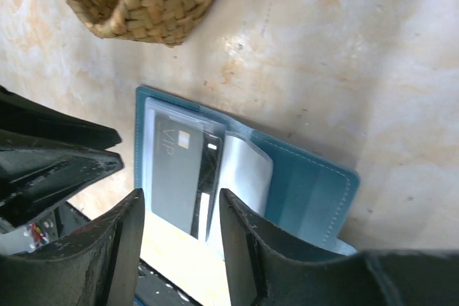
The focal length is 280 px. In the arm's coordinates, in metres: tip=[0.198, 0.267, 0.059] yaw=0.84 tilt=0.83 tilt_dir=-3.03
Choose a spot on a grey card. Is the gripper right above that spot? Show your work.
Grey card: at (178, 138)
Going straight down, the gripper lands at: (218, 172)
Error right in the image ≈ -0.031 m
Error up in the image ≈ 0.017 m
Image right, in the arm's axes = (cos(yaw), sin(yaw)) = (cos(0.84), sin(0.84)) = (0.667, 0.745)
Image up, in the arm's axes = (-sin(yaw), cos(yaw)) = (-0.745, 0.667)
Move = error right × image right + error up × image up = -0.031 × (0.667, 0.745) + 0.017 × (-0.745, 0.667) = (-0.033, -0.012) m
Target = tip + move = (0.198, 0.267) + (-0.033, -0.012) = (0.165, 0.255) m
Length of the move = √((-0.033)² + (-0.012)²) = 0.035 m
Lined up (within 0.02 m)? 0.035 ≥ 0.02, so no
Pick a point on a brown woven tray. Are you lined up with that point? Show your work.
Brown woven tray: at (158, 21)
Going straight down, the gripper lands at: (218, 172)
Error right in the image ≈ -0.017 m
Error up in the image ≈ 0.084 m
Image right, in the arm's axes = (cos(yaw), sin(yaw)) = (cos(0.84), sin(0.84)) = (0.667, 0.745)
Image up, in the arm's axes = (-sin(yaw), cos(yaw)) = (-0.745, 0.667)
Move = error right × image right + error up × image up = -0.017 × (0.667, 0.745) + 0.084 × (-0.745, 0.667) = (-0.074, 0.043) m
Target = tip + move = (0.198, 0.267) + (-0.074, 0.043) = (0.124, 0.310) m
Length of the move = √((-0.074)² + 0.043²) = 0.086 m
Lined up (within 0.02 m)? 0.086 ≥ 0.02, so no
